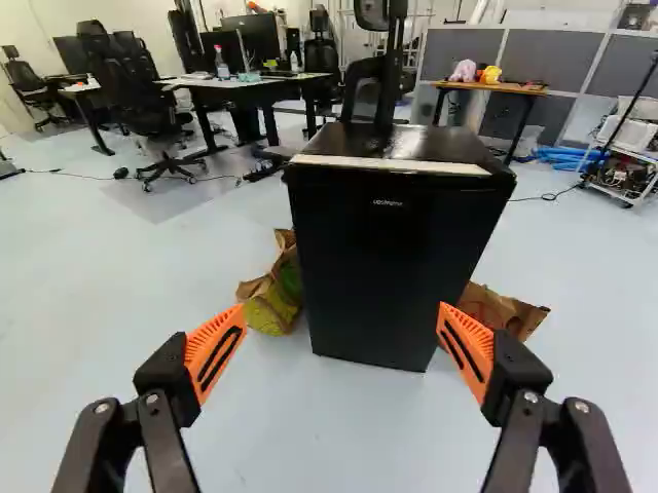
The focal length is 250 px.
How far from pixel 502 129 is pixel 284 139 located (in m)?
2.75

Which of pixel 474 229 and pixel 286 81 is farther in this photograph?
pixel 286 81

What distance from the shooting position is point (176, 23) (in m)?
3.23

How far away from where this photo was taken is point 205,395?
0.429ft

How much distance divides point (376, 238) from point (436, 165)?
20.4cm

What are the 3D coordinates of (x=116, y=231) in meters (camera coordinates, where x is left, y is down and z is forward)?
(1.642, -0.185, 1.784)

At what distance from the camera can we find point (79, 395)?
0.91m

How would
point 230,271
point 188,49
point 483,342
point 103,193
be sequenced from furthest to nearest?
point 188,49 > point 103,193 > point 230,271 > point 483,342

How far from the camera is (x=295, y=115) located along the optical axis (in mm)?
4695

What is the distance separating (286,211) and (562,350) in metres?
1.83

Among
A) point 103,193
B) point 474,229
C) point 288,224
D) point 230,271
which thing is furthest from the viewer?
point 103,193

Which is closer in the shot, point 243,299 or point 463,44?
point 243,299

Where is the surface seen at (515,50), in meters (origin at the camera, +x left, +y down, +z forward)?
(-1.771, -2.073, 2.394)

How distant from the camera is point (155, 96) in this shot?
1.78 m

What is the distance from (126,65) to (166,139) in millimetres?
672

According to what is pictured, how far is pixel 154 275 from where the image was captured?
4.662ft

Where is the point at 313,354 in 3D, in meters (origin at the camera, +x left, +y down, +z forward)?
(0.112, 0.419, 1.046)

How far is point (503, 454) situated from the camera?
0.274ft

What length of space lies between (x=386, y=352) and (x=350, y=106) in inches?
37.10

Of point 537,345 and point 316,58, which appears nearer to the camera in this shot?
point 537,345

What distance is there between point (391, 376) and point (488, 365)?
964 millimetres

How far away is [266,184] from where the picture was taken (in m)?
2.36

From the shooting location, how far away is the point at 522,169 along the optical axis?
2.53m
